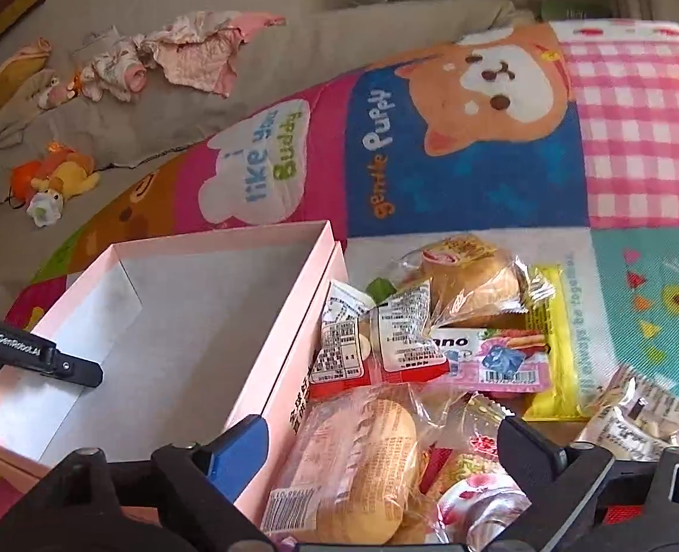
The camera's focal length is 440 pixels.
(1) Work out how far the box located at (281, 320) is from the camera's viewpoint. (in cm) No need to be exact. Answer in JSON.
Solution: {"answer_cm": 21}
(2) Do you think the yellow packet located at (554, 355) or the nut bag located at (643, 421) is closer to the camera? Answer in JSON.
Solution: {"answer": "nut bag"}
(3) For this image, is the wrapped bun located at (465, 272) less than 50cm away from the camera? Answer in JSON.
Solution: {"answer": true}
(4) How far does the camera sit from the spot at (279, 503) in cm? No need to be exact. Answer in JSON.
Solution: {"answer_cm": 17}
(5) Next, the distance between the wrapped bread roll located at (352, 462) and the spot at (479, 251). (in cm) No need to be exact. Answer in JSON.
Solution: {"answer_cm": 15}
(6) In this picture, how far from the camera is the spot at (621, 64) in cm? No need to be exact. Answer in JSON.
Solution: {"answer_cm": 30}
